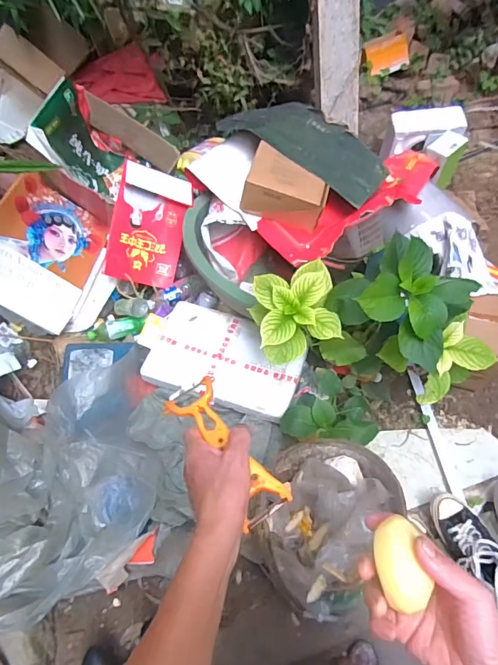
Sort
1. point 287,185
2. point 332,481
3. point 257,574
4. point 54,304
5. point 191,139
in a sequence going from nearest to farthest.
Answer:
point 332,481 < point 257,574 < point 287,185 < point 54,304 < point 191,139

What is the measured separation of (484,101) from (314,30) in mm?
1032

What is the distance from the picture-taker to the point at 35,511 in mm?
1150

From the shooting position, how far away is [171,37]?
58.84 inches

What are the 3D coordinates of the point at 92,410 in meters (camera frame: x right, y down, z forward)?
(-0.432, 0.214, 1.233)

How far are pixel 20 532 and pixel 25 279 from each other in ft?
2.375

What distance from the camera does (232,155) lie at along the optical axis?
1.409m

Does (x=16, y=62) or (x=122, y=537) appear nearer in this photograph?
(x=122, y=537)

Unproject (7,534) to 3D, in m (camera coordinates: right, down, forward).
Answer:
(-0.586, 0.489, 1.086)

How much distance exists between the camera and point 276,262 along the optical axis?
1.446m

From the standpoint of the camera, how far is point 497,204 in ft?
5.511

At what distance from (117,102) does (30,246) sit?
2.189 ft

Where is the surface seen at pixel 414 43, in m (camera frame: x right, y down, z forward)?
(0.773, -1.351, 2.092)

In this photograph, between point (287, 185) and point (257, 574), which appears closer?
point (257, 574)

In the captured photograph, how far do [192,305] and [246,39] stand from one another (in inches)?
34.57

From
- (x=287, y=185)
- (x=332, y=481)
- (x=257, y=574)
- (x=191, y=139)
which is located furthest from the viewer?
(x=191, y=139)

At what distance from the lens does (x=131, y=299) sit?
1.435 metres

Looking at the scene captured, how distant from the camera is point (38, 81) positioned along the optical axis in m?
1.509

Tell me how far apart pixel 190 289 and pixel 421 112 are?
1042 millimetres

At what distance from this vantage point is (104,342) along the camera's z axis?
138.4 cm

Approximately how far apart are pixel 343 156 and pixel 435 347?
2.254 feet

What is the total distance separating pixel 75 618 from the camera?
1065mm

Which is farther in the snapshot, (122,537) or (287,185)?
(287,185)
